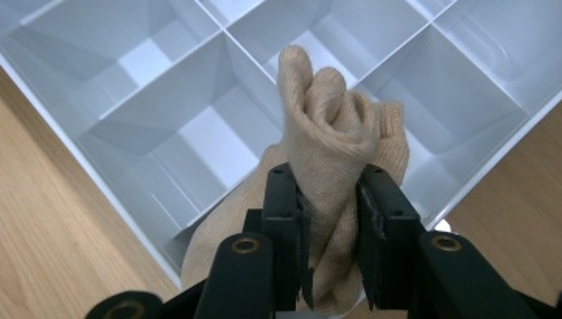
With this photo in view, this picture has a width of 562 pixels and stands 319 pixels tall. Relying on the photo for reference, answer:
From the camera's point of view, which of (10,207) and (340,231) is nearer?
(340,231)

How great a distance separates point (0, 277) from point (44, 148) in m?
0.075

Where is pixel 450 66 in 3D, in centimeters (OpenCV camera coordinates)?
(8.7, -4.8, 17.0)

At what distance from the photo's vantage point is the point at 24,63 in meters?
0.147

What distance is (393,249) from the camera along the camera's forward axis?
0.230ft

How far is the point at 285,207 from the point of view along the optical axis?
7.6 cm

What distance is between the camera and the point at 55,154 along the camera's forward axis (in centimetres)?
20.6

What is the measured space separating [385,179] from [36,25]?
0.578 ft

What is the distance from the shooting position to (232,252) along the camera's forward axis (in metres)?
0.064

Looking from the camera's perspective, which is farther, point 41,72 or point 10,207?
point 10,207

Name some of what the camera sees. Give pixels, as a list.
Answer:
- bunched beige cloth (335, 139)

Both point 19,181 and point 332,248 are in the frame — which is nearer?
point 332,248

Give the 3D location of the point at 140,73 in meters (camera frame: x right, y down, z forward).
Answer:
(-0.087, -0.053, 0.215)

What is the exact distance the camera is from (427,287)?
0.061 meters

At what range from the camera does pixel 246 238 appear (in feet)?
0.224

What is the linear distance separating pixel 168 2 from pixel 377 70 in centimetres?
13.1

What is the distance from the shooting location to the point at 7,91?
0.709 feet
